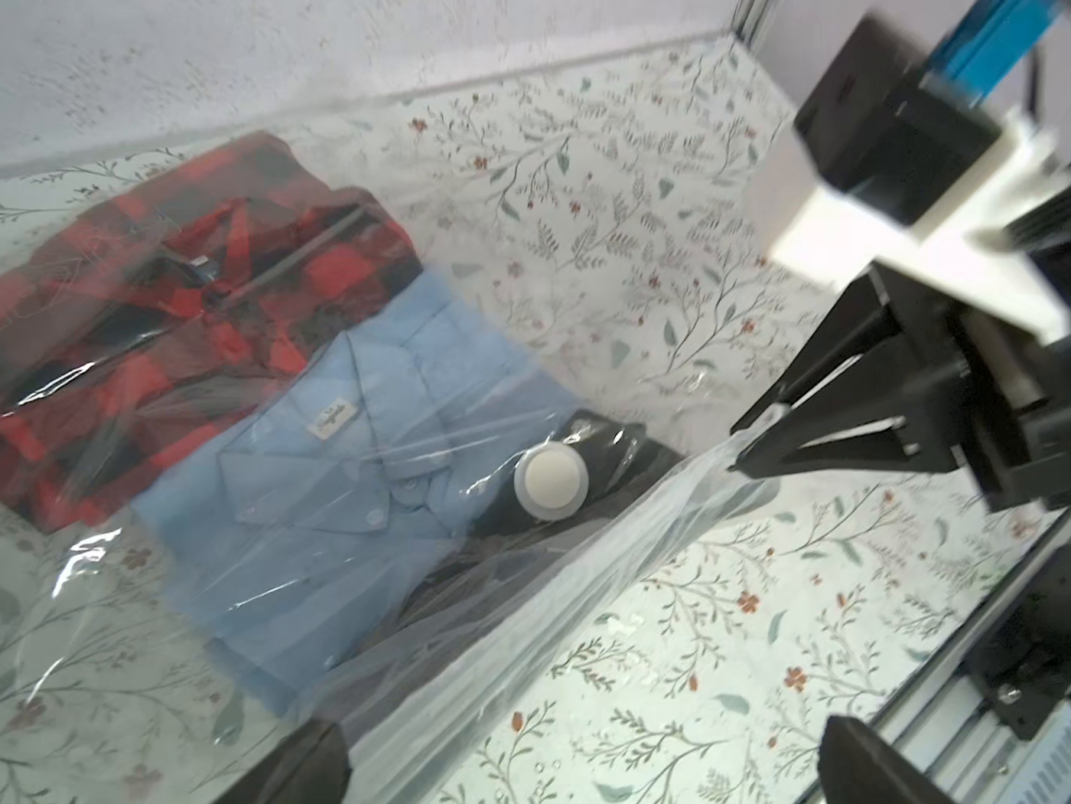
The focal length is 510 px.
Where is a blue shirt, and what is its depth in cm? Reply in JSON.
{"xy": [312, 511], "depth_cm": 36.5}
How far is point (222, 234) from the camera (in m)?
0.409
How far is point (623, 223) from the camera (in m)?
0.540
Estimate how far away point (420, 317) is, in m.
0.436
